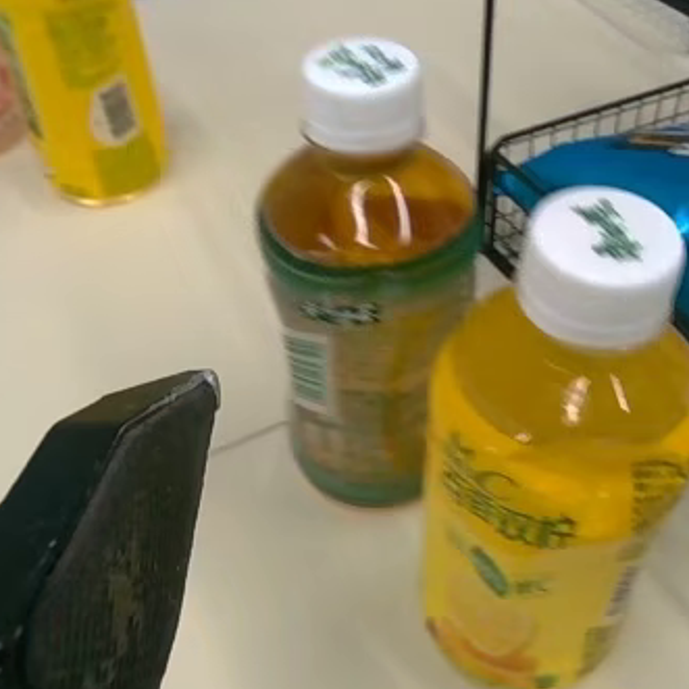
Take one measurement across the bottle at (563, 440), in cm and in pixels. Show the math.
Physical span ≈ 5.8 cm
Endpoints: (433, 379), (678, 494)
Span in the image = √((678 - 433)² + (494 - 379)²) = 271 px
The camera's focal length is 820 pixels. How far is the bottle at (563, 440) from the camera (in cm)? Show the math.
Distance = focal length · physical span / span in the image = 820 · 5.8 / 271 = 17.5 cm
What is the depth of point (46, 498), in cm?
6.6
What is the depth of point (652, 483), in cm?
17.1
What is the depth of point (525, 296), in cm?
16.0
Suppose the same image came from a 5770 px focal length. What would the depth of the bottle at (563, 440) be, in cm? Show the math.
Distance = focal length · physical span / span in the image = 5770 · 5.8 / 271 = 123.5 cm
